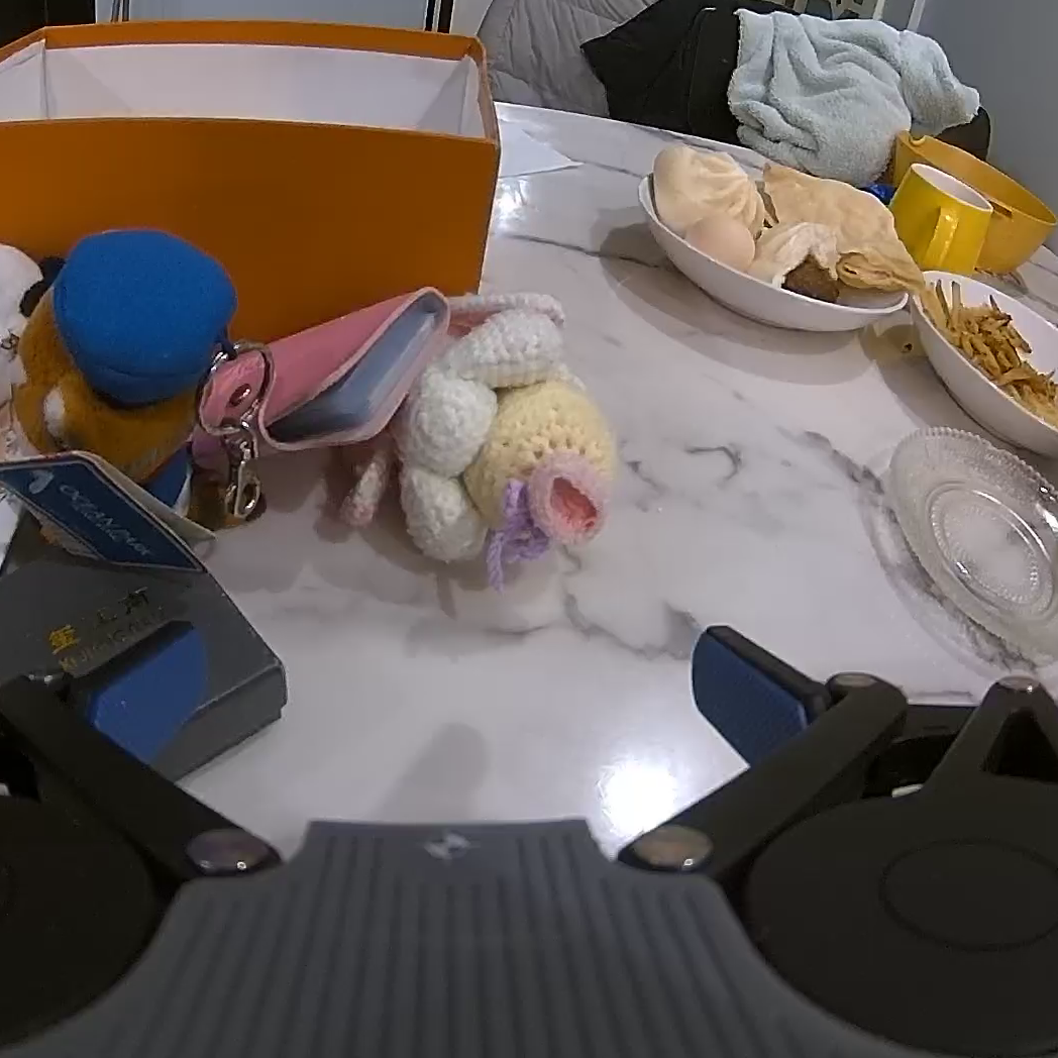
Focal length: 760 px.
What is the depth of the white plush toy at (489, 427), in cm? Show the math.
Real size ≈ 6.9 cm
Edges: (410, 393), (610, 480)
Apparent size = √((610 − 410)² + (480 − 393)²) = 218 px
Distance = focal length × real size / apparent size = 760 × 6.9 / 218 = 24.1 cm
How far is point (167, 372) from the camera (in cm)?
16.7
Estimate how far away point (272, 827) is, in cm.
19.0
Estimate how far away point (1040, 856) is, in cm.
4.4
